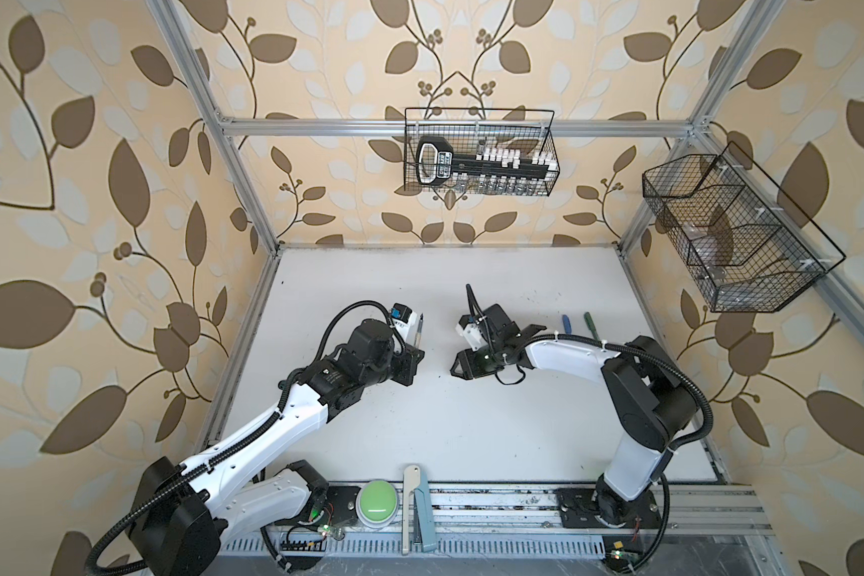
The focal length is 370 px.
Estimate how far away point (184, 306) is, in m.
0.83
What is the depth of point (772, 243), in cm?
69.4
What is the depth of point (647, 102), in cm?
90.0
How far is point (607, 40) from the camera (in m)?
0.80
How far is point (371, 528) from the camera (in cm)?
72.0
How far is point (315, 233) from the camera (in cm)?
123.0
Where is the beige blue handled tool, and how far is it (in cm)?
(411, 474), 76.1 cm
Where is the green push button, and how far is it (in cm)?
(377, 500), 73.9 cm
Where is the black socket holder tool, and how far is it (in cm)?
(436, 163), 85.3 cm
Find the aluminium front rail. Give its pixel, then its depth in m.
(474, 509), 0.758 m
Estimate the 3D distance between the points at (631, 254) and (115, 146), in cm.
137.9
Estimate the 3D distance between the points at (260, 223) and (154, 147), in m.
0.44
